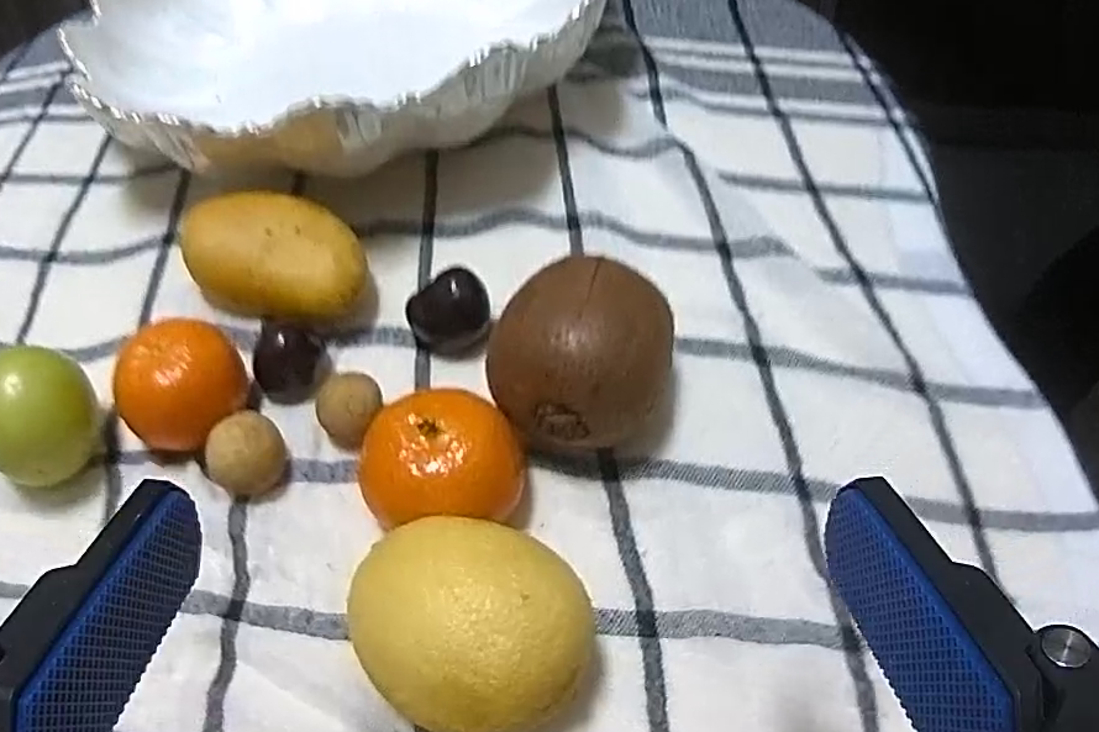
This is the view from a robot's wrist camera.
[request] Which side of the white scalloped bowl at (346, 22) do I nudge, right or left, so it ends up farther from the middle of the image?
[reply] right
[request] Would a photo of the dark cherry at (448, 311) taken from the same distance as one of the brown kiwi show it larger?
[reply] no
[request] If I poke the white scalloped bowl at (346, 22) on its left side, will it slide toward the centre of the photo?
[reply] yes
